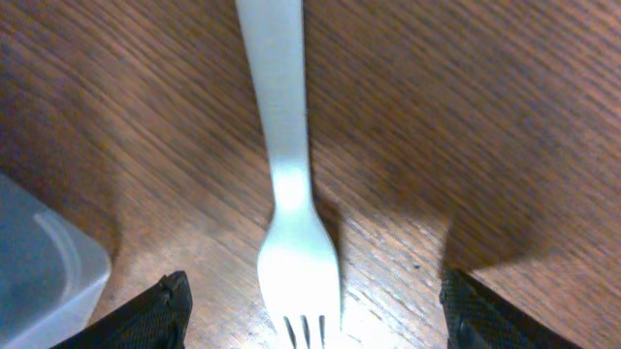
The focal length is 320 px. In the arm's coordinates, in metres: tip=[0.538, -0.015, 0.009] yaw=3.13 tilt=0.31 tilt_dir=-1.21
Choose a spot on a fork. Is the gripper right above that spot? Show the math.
Fork: pixel (298, 262)
Spot straight below the gripper: (308, 281)
Gap right in the image ≈ -0.003 m
Gap up in the image ≈ 0.006 m
Image right, in the arm's axes = (cos(yaw), sin(yaw)) = (cos(3.13), sin(3.13)) = (-1.000, 0.012)
Image up, in the arm's axes = (-sin(yaw), cos(yaw)) = (-0.012, -1.000)
Move = gap right × image right + gap up × image up = -0.003 × (-1.000, 0.012) + 0.006 × (-0.012, -1.000) = (0.003, -0.006) m
Goal = tip + move = (0.538, -0.015) + (0.003, -0.006) = (0.541, -0.021) m
Distance to move = √(0.003² + (-0.006)²) = 0.007 m
Lined up (within 0.02 m)? 0.007 < 0.02, so yes
